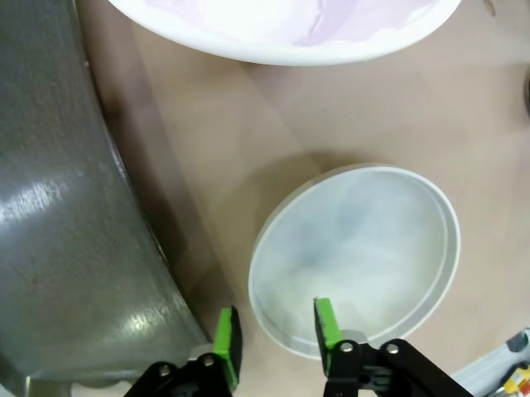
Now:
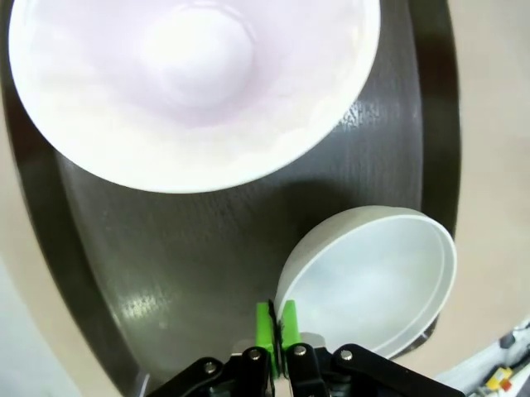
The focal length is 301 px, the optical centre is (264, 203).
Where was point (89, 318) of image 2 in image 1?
out of view
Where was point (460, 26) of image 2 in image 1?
out of view
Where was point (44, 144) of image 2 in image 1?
out of view
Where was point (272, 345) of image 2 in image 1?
on the gripper
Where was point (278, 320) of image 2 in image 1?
on the gripper
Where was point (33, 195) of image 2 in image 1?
out of view
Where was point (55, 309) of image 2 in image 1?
out of view
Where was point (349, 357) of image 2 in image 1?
on the gripper
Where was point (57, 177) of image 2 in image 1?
out of view
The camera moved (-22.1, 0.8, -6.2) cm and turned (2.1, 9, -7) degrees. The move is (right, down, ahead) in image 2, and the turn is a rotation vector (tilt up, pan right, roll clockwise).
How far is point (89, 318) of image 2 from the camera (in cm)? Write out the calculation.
In image 1: out of view, so can't triangulate
Depth by eye ≈ 17.5 cm
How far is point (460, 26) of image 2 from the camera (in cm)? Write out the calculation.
In image 1: out of view, so can't triangulate
Depth by eye ≈ 17.5 cm
